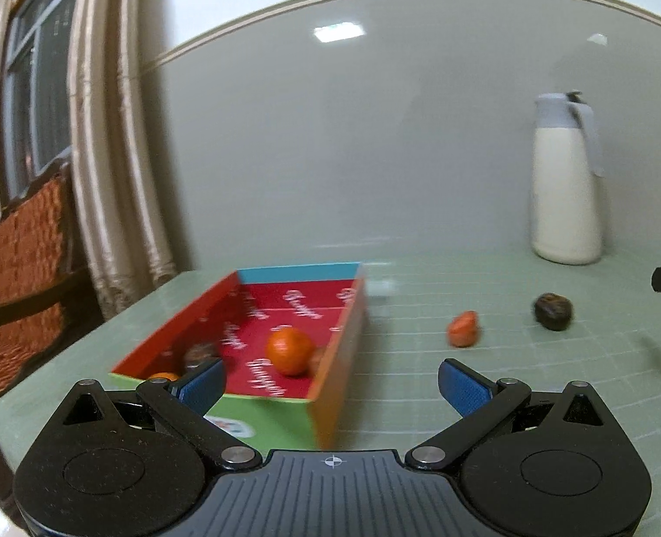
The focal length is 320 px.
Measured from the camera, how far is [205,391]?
10.9cm

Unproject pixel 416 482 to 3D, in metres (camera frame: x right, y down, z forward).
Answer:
(0.017, 0.041, 0.052)

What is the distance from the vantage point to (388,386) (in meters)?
0.25

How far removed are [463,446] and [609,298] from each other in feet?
1.31

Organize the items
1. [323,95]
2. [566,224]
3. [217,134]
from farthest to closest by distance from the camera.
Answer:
[217,134], [323,95], [566,224]

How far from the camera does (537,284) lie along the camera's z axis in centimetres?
37.7

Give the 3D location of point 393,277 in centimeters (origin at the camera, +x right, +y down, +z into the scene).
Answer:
(9.3, 1.4, 48.2)

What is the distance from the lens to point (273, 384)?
268 millimetres

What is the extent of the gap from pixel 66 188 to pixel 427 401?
0.95 metres

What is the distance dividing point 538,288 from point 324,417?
0.34 meters

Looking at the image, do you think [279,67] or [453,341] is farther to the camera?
[279,67]

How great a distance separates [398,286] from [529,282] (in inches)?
7.40

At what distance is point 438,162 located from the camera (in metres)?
0.55

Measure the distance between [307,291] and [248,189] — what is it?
0.35m

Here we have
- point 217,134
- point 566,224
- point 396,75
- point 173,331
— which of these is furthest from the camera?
point 217,134

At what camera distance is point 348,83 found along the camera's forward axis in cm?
54.2

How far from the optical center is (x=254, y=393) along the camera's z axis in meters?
0.26

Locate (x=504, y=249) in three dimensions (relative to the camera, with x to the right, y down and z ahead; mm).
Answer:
(314, -37, 528)

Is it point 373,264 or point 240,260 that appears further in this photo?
point 240,260

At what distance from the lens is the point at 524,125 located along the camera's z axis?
18.69 inches

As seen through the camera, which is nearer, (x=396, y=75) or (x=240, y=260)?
(x=396, y=75)

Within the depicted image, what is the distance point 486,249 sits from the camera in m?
0.57

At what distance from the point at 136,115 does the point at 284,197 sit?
421 millimetres
